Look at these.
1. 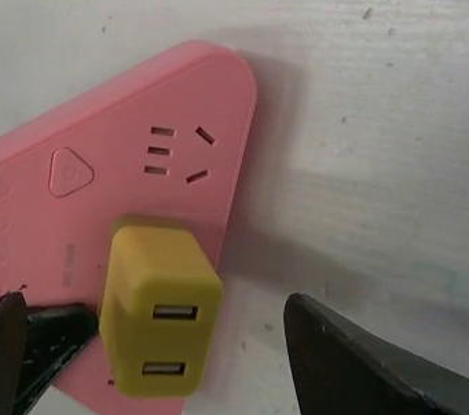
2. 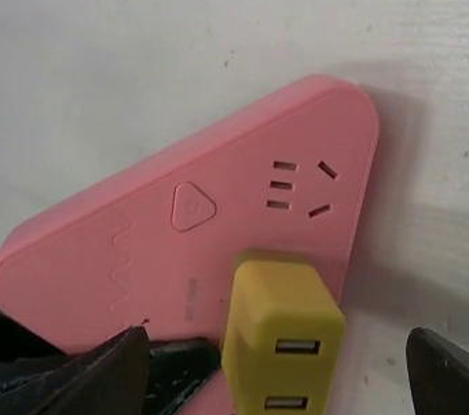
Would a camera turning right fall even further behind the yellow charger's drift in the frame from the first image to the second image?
no

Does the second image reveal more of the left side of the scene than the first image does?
yes

